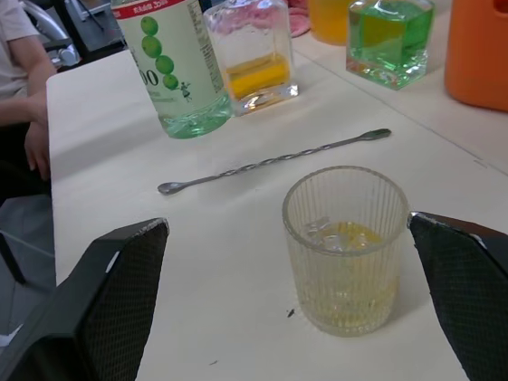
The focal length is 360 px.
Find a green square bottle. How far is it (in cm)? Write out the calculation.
Location: (388, 20)
Endpoints: (349, 31), (427, 42)
Size in pixels = √((427 − 349)² + (42 − 31)²) = 79 px
Physical size ≈ 9.1 cm
Depth = focal length × physical size ÷ size in pixels = 360 × 9.1 ÷ 79 = 41.5 cm
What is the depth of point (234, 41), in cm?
39.4
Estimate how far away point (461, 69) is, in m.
0.35
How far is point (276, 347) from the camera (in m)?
0.23
